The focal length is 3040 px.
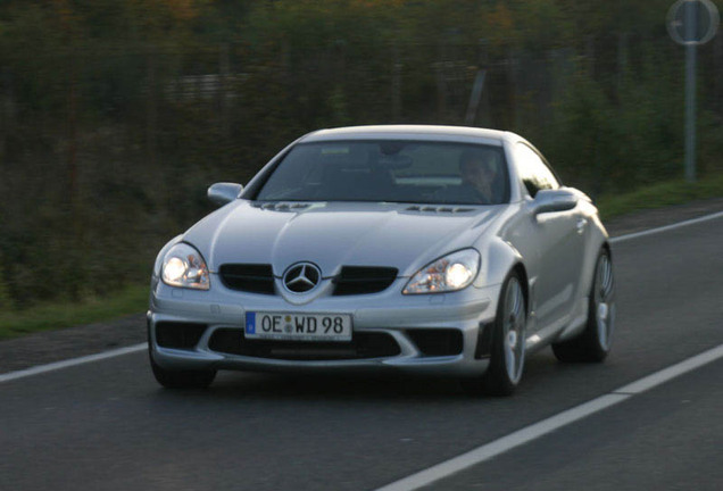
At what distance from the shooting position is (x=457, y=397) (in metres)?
15.4

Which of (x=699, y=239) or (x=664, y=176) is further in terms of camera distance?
(x=664, y=176)

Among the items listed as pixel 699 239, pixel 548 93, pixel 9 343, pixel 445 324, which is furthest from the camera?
pixel 548 93

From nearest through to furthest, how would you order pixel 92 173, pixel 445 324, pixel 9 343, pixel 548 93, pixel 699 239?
pixel 445 324
pixel 9 343
pixel 699 239
pixel 92 173
pixel 548 93

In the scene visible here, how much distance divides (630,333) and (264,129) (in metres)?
22.3

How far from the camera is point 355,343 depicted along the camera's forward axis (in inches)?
571

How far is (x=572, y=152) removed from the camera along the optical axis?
149 ft

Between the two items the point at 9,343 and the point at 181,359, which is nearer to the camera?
the point at 181,359

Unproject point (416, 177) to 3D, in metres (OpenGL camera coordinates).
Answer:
(0.30, 0.37, -16.65)

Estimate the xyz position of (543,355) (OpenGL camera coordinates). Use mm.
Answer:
(1138, -684, -18940)

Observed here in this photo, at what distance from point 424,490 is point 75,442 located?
235 cm

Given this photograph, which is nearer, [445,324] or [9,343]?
[445,324]

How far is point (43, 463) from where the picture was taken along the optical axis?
12221 mm

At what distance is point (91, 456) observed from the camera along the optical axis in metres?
12.5

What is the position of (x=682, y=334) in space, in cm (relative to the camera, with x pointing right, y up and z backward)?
(210, -58, -1984)

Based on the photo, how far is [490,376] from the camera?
594 inches

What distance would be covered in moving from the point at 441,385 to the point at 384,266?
167 cm

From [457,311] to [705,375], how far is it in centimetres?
266

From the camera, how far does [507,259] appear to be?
602 inches

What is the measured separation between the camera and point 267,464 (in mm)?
12111

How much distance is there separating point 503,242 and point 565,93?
3134 centimetres

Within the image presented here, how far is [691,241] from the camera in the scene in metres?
31.7

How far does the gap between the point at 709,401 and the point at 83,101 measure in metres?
26.2
